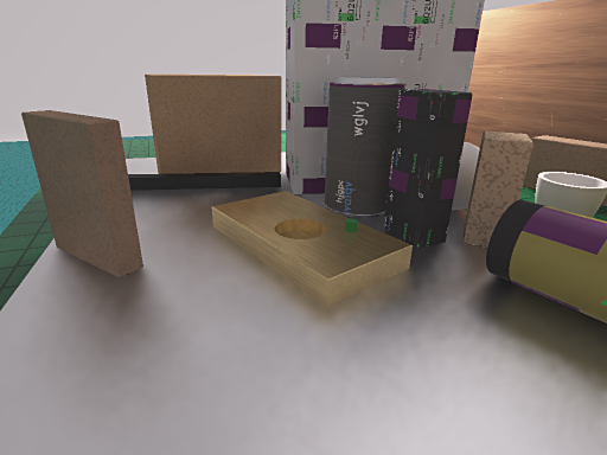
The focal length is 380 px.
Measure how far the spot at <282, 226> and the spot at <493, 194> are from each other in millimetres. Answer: 161
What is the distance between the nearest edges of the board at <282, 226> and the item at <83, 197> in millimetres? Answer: 71
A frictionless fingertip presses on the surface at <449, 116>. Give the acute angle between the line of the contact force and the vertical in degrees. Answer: 90
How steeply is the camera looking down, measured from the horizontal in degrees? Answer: 23
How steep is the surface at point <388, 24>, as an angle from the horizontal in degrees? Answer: 90
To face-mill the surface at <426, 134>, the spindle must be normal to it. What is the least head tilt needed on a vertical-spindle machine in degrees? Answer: 90
